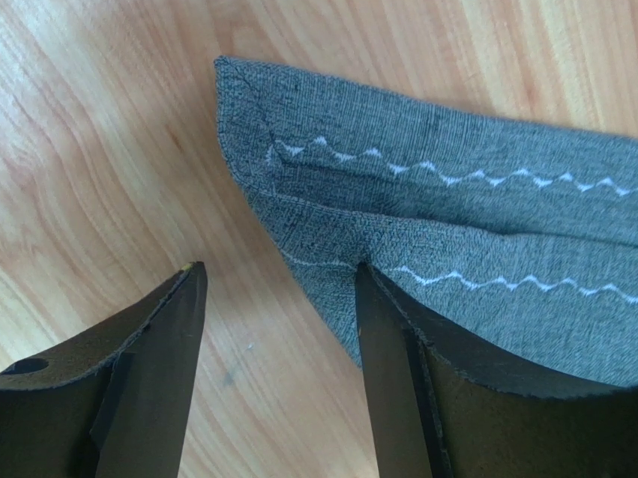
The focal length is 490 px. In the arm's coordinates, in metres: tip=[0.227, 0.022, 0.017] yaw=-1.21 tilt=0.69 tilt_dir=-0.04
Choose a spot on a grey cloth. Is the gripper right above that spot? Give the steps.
Grey cloth: pixel (566, 235)
Spot straight below the gripper: (268, 264)
Error right in the picture ~ 0.115 m
Error up in the picture ~ 0.004 m
Picture right, in the arm's axes = (cos(yaw), sin(yaw)) = (cos(-1.21), sin(-1.21)) = (0.353, -0.936)
Picture up, in the arm's axes = (-sin(yaw), cos(yaw)) = (0.936, 0.353)
Move = error right * picture right + error up * picture up = 0.115 * (0.353, -0.936) + 0.004 * (0.936, 0.353) = (0.044, -0.106) m
New position = tip + move = (0.227, 0.022) + (0.044, -0.106) = (0.271, -0.084) m
Distance to move = sqrt(0.044**2 + (-0.106)**2) = 0.115 m
Lined up (within 0.02 m)? 0.115 >= 0.02, so no
